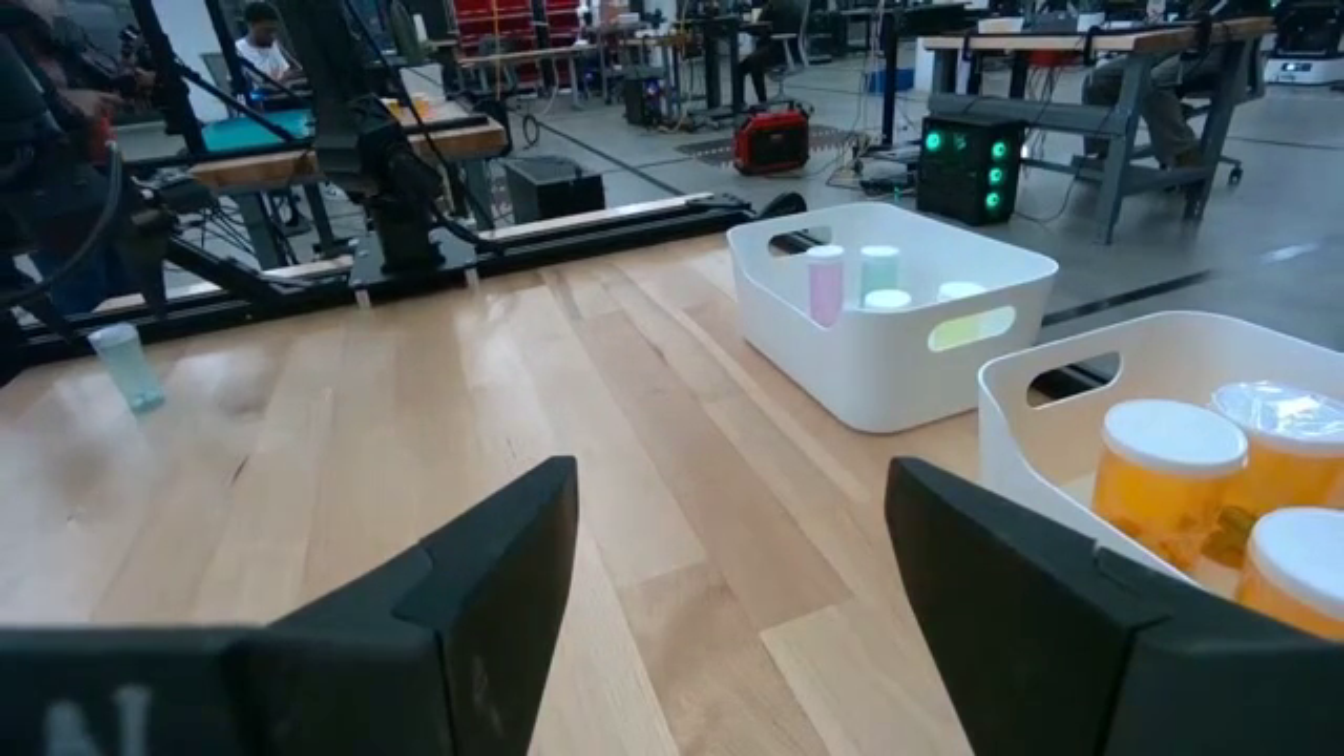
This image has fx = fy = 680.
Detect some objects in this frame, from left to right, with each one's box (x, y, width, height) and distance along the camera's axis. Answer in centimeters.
1. black box: [504, 155, 101, 68], 198.2 cm
2. white plastic bin: [729, 204, 329, 229], 37.4 cm
3. red portable generator: [735, 103, 76, 73], 349.7 cm
4. pink bottle: [804, 246, 40, 82], 48.6 cm
5. translucent teal bottle: [861, 246, 40, 50], 47.8 cm
6. black box: [918, 113, 107, 112], 282.2 cm
7. gray workbench: [924, 19, 349, 225], 251.6 cm
8. white plastic bin: [979, 313, 365, 267], 33.9 cm
9. orange pill bottle: [1092, 399, 155, 172], 25.1 cm
10. orange pill bottle: [1201, 382, 143, 189], 25.0 cm
11. orange pill bottle: [1235, 508, 109, 132], 20.2 cm

